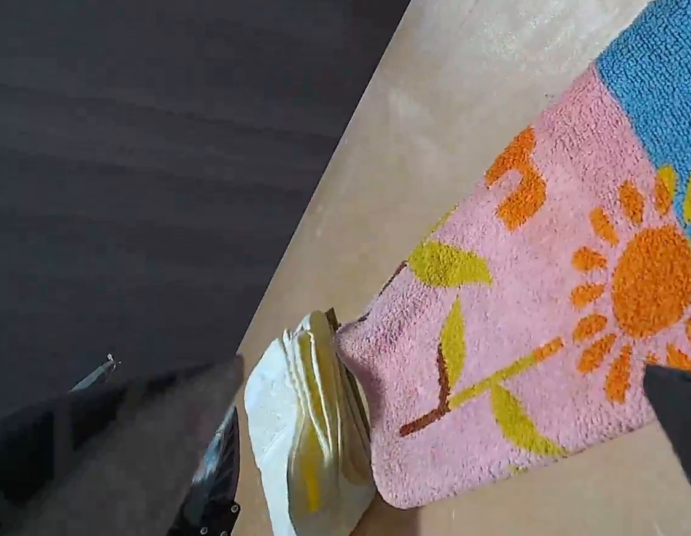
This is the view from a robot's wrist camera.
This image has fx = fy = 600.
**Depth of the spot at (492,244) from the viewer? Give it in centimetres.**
approx. 31.3 cm

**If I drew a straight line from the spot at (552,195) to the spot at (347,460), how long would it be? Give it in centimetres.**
approx. 28.9 cm

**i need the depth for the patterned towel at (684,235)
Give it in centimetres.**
approx. 20.7 cm

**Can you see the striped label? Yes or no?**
no

